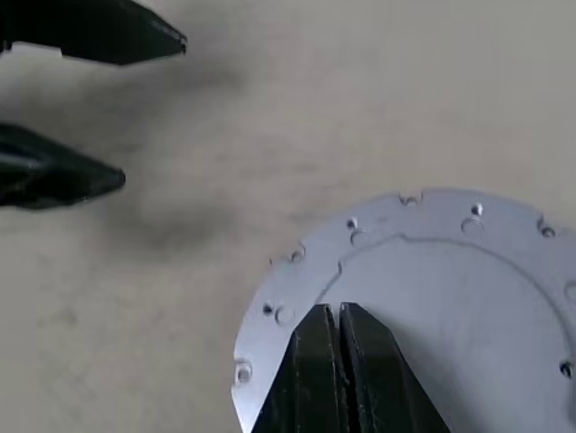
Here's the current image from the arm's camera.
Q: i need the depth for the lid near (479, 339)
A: Close to 9.6 cm.
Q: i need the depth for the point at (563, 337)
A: Close to 9.3 cm.
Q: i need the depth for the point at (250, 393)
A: Close to 10.6 cm.
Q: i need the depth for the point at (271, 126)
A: Close to 20.5 cm.
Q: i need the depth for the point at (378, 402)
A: Close to 6.9 cm.
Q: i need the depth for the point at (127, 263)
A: Close to 18.6 cm.
